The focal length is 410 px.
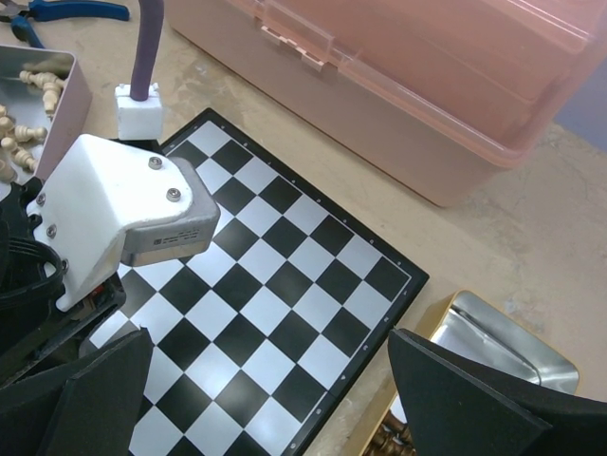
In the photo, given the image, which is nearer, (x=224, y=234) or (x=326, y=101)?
(x=224, y=234)

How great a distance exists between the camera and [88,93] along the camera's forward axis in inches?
16.68

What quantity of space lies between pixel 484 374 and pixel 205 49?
476 mm

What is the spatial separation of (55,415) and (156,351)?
0.864 ft

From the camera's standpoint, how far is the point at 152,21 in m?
0.142

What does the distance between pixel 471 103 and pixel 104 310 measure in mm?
290

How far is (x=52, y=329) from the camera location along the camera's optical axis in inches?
6.45

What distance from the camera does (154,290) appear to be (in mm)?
342

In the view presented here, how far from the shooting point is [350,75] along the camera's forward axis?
0.353m

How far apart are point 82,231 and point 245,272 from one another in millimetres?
210

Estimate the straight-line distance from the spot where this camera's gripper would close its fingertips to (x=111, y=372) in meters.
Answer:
0.057

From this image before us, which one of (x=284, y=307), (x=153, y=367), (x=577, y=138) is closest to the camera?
(x=153, y=367)

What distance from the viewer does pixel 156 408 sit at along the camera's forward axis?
0.305m

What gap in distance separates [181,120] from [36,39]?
7.42 inches

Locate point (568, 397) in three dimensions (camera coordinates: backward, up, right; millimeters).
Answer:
(-82, -33, 51)

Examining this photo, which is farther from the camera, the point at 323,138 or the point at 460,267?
the point at 323,138

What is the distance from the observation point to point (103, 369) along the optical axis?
99 millimetres

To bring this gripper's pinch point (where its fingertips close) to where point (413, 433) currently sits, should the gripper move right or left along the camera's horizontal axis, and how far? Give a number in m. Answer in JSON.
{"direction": "right", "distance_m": 0.044}

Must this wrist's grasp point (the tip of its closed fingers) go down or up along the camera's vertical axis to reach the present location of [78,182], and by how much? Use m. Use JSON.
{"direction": "up", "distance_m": 0.056}

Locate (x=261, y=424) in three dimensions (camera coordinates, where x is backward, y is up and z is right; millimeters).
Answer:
(-312, -151, -33)

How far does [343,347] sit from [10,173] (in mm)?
354

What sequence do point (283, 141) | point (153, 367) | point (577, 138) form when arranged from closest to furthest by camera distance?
point (153, 367) < point (283, 141) < point (577, 138)

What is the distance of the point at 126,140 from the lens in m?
0.173

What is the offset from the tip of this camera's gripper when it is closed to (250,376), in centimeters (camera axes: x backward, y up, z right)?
(-18.0, -8.1, -3.0)

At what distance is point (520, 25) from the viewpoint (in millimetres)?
272

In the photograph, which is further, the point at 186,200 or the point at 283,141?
the point at 283,141

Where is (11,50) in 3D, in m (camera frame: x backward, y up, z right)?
(-0.392, 0.178, -0.292)
